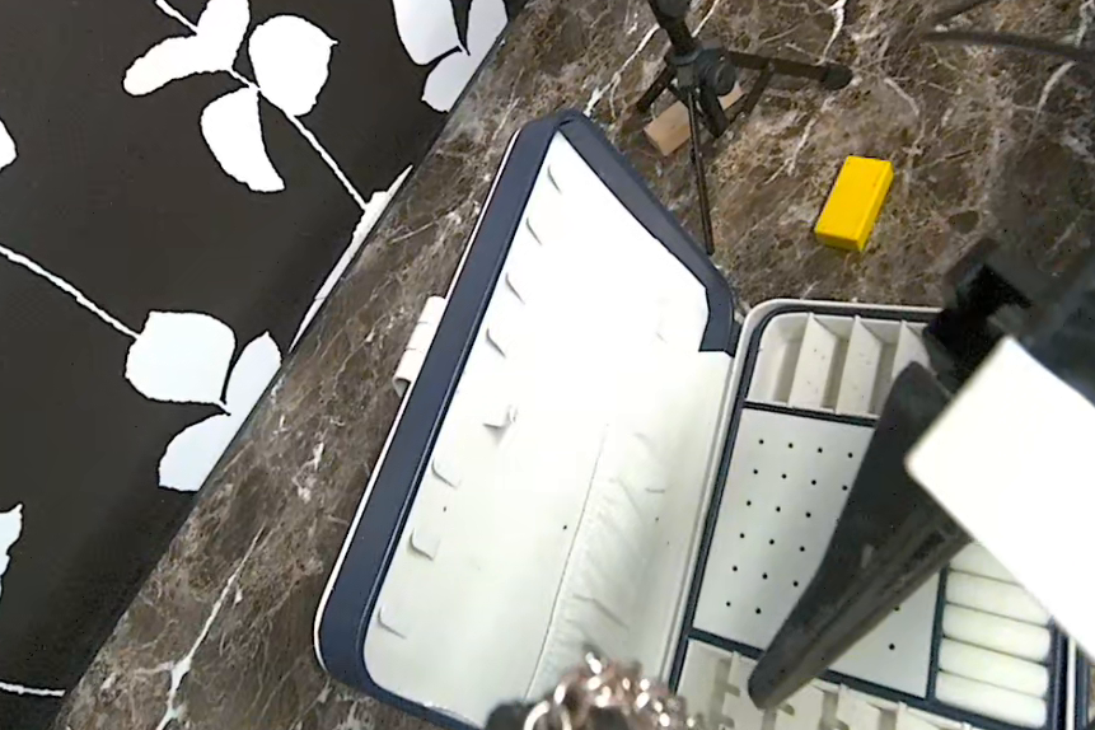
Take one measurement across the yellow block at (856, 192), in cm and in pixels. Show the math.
True span ≈ 6.2 cm
Edge pixels: (836, 247), (870, 159)
Span in pixels = √((870 − 836)² + (247 − 159)²) = 94 px
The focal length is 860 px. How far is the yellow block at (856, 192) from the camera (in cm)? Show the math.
Distance from the camera = focal length × true span ÷ span in pixels = 860 × 6.2 ÷ 94 = 56.7 cm
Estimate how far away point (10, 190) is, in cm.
56.8
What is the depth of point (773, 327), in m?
0.460
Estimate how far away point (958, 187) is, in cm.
53.7
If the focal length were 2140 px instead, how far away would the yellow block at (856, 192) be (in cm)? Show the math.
Distance from the camera = focal length × true span ÷ span in pixels = 2140 × 6.2 ÷ 94 = 141.1 cm
